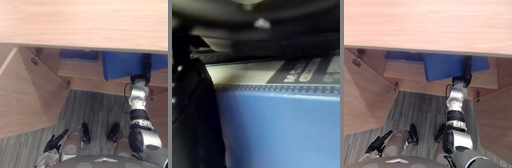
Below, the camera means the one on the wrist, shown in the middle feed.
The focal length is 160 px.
How far away from the viewer does the blue cover at (318, 156) sit (millimetres)? Roughly is fine. Answer: 63 mm
please estimate depth for the point at (229, 145)
Give it in millimetres. Roughly is fine. Answer: 80 mm
How far away does the point at (316, 163) sit from the point where this was shot (millimetres)? Roughly is fine. Answer: 65 mm
From the camera's point of view, is the point at (239, 83) more than 30 mm away? Answer: Yep
